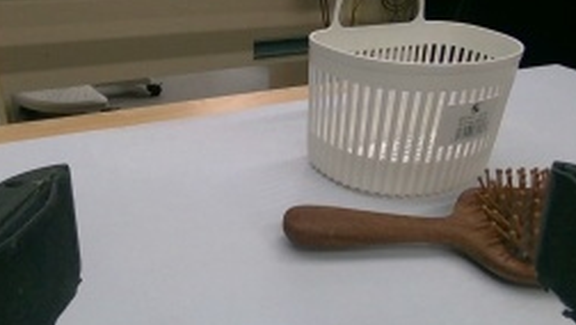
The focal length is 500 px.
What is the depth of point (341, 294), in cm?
26.2
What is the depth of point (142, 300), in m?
0.254
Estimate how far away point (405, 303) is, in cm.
25.8
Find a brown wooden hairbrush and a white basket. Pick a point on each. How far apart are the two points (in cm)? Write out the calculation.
Brown wooden hairbrush: pixel (492, 225), depth ≈ 28.9 cm
White basket: pixel (410, 78), depth ≈ 30.8 cm
Gap in the image plane ≈ 9.8 cm
Depth gap = 30.8 - 28.9 = 1.9 cm
Total distance = √(gap in the image plane² + depth gap²) = √(9.8² + 1.9²) = 10.0 cm
